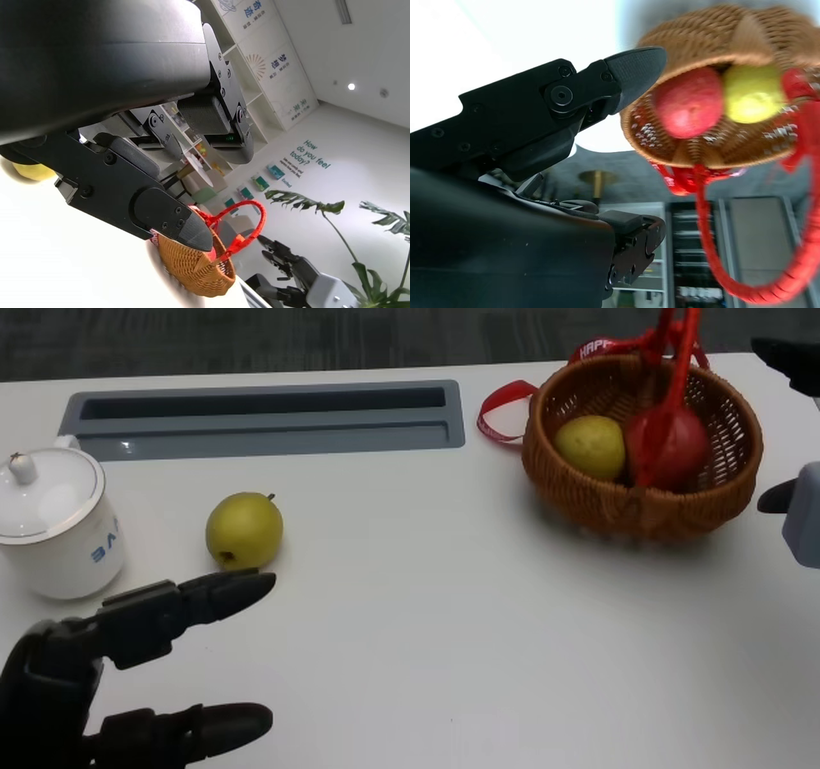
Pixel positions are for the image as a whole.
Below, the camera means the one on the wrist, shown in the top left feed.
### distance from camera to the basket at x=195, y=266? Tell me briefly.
0.43 m or so.

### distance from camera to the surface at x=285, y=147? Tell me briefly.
3.90 m or so.

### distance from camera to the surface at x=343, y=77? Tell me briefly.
3.20 m or so.

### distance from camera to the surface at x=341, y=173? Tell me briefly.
3.04 m or so.

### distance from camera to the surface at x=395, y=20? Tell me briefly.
2.17 m or so.

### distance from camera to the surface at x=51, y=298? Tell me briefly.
0.25 m or so.

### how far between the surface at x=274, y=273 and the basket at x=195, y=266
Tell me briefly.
2.57 m or so.

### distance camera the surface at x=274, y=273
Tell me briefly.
That's 2.66 m.

